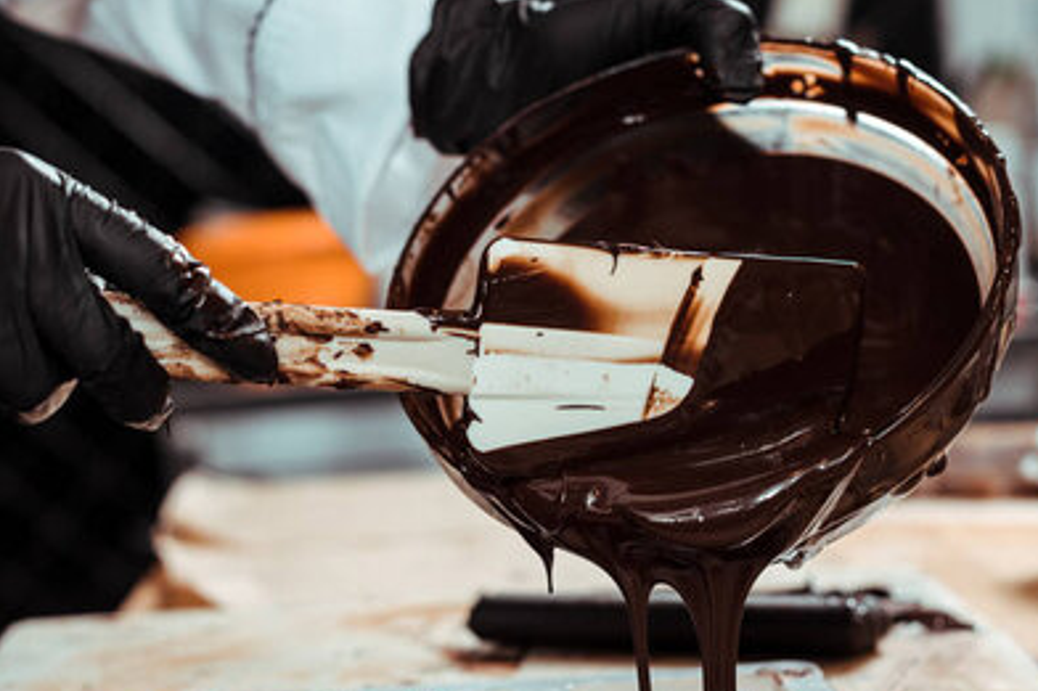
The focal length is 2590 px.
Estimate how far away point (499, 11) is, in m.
0.886
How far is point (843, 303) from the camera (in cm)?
72.2
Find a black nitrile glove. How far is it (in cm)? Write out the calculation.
Pixel: (557, 46)
Opposite edges: (411, 72), (753, 14)
Size in pixels = √((753 − 411)² + (72 − 14)²) = 347 px
Physical size ≈ 11.7 cm
Distance = focal length × physical size ÷ size in pixels = 2590 × 11.7 ÷ 347 = 87.3 cm
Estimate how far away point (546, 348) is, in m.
0.702
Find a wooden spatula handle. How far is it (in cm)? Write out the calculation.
Pixel: (329, 348)
Opposite edges: (115, 311), (472, 358)
Size in pixels = √((472 − 115)² + (358 − 311)²) = 360 px
Physical size ≈ 9.6 cm
Distance = focal length × physical size ÷ size in pixels = 2590 × 9.6 ÷ 360 = 69.1 cm
